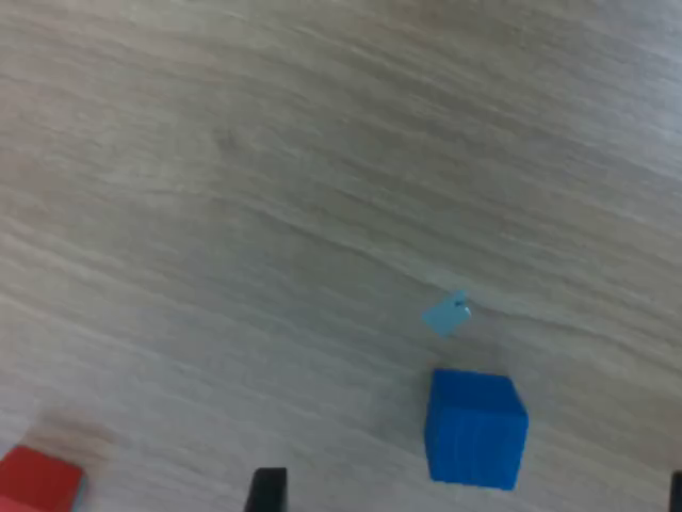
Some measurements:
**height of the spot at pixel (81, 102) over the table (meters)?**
0.000 m.

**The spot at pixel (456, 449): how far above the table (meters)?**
0.025 m.

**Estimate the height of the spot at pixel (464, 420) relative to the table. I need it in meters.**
0.025 m.

